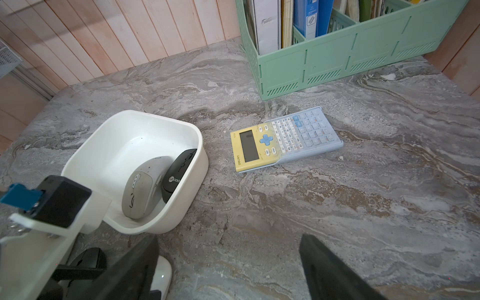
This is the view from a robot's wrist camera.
Looking down the gripper's axis, the fingertips are behind the grey mouse by fifteen centimetres.
Looking down the gripper's axis, the fingertips are behind the storage box at (359, 47) by twenty-eight centimetres.
To grasp the grey mouse, the jaws have to slide left.
To face the storage box at (359, 47) head-on, the hand should translate twenty-two centimetres right and ten centimetres up.
